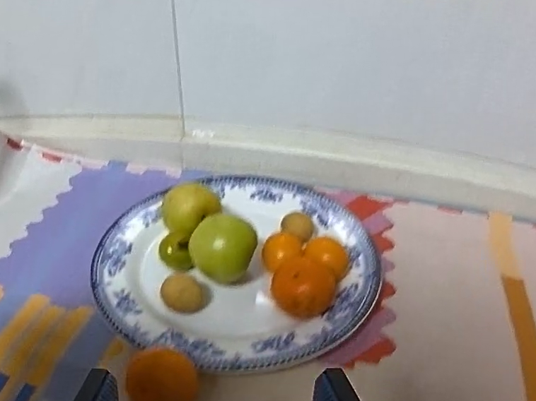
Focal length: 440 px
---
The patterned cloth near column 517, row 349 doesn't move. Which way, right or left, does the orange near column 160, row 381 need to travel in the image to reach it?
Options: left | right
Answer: right
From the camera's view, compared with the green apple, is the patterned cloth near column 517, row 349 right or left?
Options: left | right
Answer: right
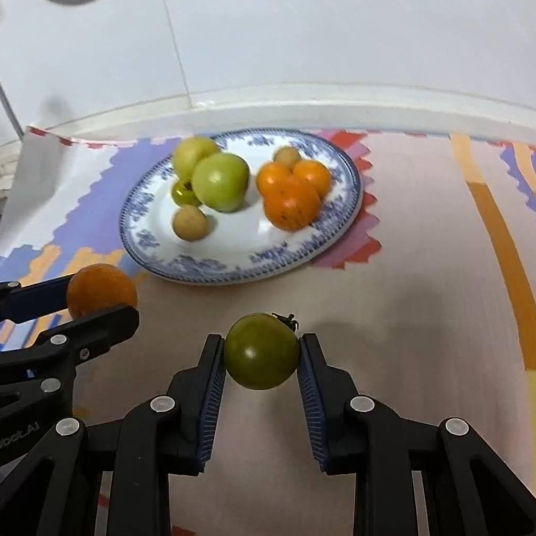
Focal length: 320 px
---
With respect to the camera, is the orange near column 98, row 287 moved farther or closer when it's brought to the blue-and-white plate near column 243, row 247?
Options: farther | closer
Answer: farther
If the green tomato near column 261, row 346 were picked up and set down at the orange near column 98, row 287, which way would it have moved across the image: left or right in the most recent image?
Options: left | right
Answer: left
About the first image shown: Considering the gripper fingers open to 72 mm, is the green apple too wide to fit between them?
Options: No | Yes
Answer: No
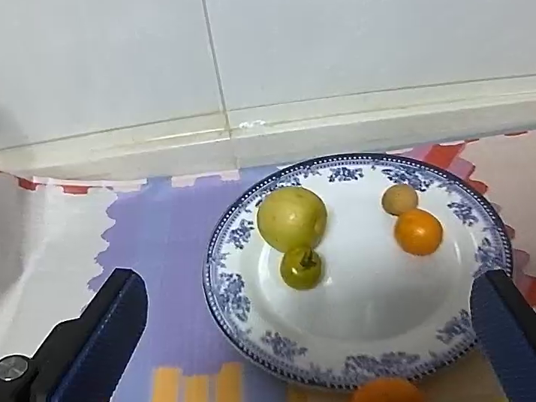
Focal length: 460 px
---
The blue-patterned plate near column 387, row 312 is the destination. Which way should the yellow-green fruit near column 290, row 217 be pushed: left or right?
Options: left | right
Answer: right
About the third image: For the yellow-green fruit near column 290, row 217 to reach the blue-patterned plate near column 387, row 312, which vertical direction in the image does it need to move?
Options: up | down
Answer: down
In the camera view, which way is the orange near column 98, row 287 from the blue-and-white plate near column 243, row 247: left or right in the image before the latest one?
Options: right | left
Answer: left
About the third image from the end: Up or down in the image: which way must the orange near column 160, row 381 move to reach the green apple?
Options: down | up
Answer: up
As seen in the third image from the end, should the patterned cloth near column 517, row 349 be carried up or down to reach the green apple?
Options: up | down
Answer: up
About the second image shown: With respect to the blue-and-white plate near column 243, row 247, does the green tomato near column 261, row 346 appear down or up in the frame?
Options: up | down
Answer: down
